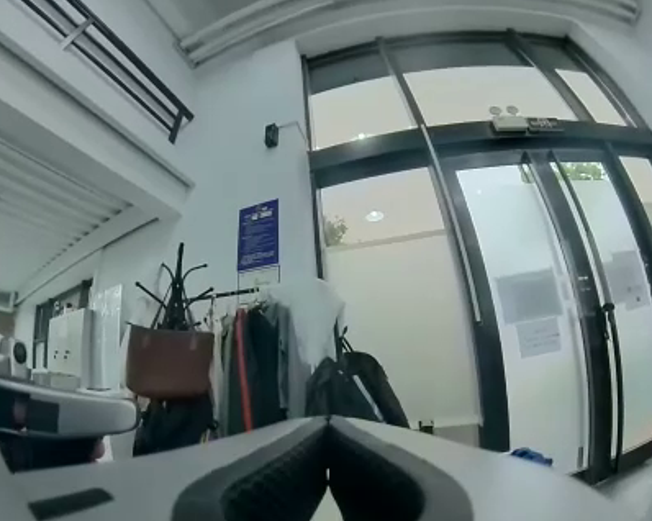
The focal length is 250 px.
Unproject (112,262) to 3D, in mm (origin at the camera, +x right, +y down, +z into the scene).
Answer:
(-2148, -46, 2054)

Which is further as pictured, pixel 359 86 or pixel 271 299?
pixel 359 86

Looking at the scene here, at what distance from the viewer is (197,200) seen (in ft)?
6.176

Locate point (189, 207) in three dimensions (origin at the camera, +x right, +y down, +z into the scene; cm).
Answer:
(-111.2, -46.0, 189.2)

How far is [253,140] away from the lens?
1921 mm

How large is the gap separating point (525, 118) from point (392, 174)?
4.002ft

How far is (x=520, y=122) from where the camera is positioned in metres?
1.577

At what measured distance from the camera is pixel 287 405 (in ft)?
2.831

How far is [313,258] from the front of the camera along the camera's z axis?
1.660 m

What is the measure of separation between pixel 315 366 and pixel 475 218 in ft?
4.643

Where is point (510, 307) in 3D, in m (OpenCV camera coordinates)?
(1.139, 0.255, 1.298)

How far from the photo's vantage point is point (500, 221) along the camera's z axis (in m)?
1.496

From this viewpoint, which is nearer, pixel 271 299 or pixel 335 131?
pixel 271 299

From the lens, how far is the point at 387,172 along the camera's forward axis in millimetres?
1894

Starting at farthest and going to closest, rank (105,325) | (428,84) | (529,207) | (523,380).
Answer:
(428,84)
(529,207)
(105,325)
(523,380)

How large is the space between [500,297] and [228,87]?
3256 mm

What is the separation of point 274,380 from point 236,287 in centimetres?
72.0

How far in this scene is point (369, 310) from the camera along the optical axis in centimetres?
156.4

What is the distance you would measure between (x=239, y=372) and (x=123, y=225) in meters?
2.175

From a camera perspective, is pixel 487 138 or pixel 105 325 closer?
pixel 105 325

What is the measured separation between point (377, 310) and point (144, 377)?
130.6 centimetres

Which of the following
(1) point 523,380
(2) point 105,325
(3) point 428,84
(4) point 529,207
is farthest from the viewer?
(3) point 428,84

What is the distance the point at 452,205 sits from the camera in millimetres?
1557
